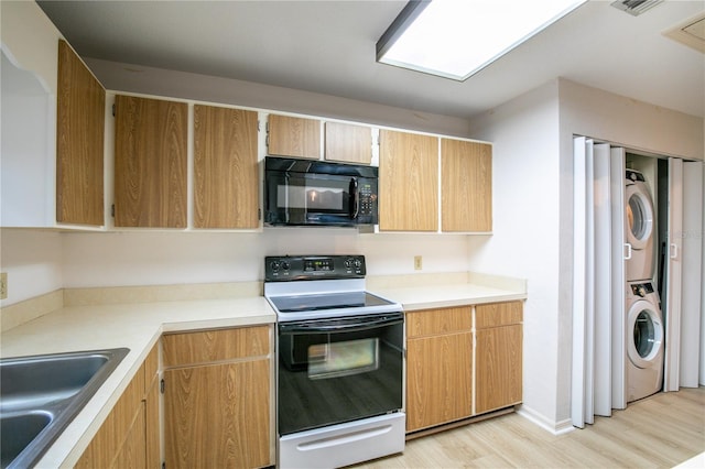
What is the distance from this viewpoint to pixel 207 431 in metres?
1.63

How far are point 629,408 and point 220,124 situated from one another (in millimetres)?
3561

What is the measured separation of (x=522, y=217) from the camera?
7.94 ft

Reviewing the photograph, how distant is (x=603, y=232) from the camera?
90.5 inches

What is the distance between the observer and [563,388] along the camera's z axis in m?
2.20

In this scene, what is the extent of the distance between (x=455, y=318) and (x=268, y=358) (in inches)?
48.8

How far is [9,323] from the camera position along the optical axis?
1.41 meters

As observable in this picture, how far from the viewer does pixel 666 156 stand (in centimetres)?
271

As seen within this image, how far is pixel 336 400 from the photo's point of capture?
6.02 ft

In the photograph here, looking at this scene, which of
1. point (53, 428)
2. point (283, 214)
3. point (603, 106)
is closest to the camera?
point (53, 428)

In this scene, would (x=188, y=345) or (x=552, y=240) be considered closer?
(x=188, y=345)

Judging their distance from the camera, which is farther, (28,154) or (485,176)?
(485,176)

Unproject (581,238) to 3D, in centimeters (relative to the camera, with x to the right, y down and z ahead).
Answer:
(156, 3, 219)

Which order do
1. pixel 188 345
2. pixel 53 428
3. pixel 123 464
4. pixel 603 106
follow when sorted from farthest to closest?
pixel 603 106
pixel 188 345
pixel 123 464
pixel 53 428

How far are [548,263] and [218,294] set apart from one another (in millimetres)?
2256

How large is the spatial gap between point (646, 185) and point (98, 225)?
390cm

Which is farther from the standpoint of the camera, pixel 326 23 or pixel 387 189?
pixel 387 189

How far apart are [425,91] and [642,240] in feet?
7.02

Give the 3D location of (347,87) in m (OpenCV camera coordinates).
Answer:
(-0.04, -1.07, 2.36)

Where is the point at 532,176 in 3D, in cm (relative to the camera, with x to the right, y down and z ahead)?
(131, -42, 234)

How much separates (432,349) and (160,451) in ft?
5.17

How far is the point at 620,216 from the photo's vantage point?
2.36m

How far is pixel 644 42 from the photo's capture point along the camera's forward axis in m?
1.77
